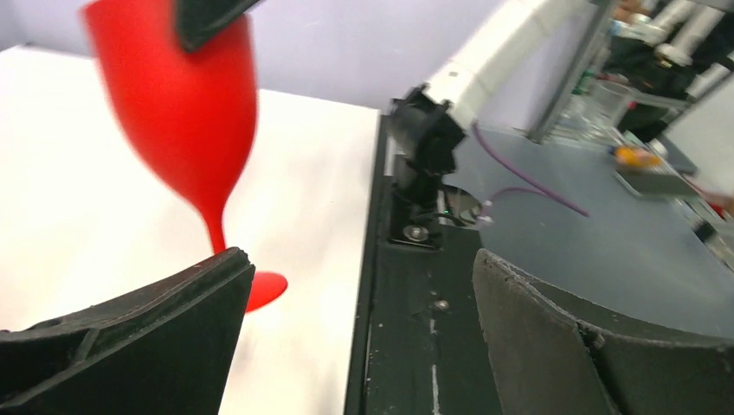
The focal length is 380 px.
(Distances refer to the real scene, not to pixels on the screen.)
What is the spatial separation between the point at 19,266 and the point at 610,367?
1.617ft

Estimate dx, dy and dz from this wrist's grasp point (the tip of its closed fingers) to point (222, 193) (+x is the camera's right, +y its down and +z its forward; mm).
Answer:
(-83, -27, 72)

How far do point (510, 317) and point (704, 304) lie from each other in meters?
0.547

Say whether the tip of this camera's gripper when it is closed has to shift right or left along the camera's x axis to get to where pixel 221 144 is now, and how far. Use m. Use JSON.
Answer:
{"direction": "left", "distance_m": 0.078}

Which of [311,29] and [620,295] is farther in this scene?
[311,29]

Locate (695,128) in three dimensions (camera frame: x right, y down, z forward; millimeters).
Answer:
(2076, -536, 2384)

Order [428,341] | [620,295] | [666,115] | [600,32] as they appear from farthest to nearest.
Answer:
[666,115] > [600,32] > [620,295] > [428,341]

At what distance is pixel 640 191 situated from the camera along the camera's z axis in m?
0.657

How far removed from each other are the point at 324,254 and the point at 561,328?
37.8cm

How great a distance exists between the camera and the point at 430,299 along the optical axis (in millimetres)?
413

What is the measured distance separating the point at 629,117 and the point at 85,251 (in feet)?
4.789

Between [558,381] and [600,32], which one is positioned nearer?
[558,381]

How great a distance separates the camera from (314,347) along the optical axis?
0.354 m

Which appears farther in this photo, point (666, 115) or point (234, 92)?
point (666, 115)

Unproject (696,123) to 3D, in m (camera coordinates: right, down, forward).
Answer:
(2.077, -0.568, 2.378)

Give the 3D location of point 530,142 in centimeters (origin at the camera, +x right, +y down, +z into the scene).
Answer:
(31.4, -13.8, 74.3)

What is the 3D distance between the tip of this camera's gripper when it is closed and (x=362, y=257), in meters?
0.302

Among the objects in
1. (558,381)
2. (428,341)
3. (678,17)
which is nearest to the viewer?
(558,381)

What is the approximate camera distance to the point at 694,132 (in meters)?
2.380

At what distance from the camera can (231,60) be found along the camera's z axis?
19.9 centimetres

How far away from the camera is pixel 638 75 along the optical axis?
3.802 ft

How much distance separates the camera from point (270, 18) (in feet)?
2.245

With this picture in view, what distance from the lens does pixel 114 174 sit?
0.486 m

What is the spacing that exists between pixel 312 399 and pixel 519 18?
431mm

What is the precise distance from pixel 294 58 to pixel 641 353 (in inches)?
30.23

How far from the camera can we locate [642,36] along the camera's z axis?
1.109m

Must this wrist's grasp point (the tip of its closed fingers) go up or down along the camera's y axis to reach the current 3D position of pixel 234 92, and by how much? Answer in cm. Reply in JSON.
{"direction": "up", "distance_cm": 8.2}
